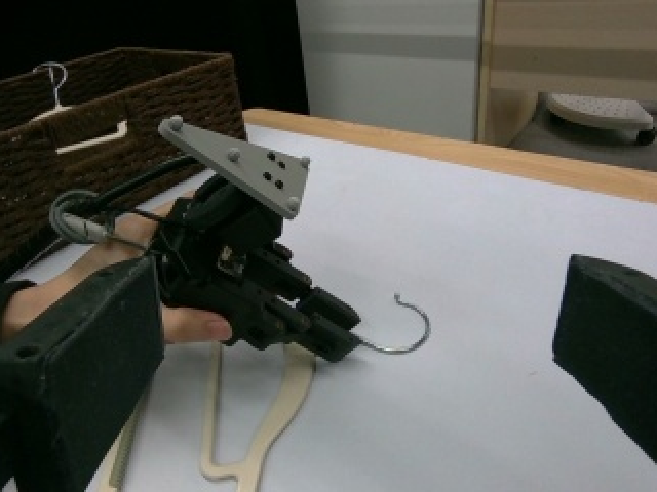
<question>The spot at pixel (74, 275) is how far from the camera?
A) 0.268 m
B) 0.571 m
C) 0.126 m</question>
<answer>A</answer>
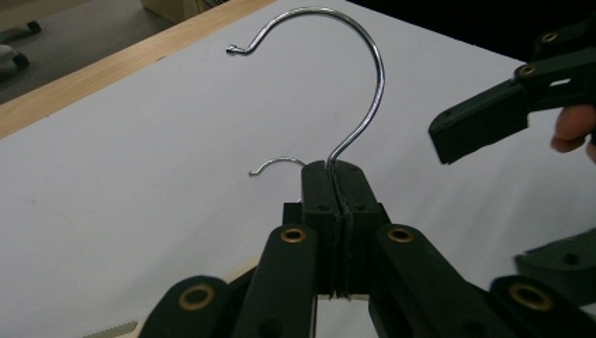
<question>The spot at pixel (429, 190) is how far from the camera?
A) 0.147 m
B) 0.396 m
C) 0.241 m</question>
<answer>C</answer>
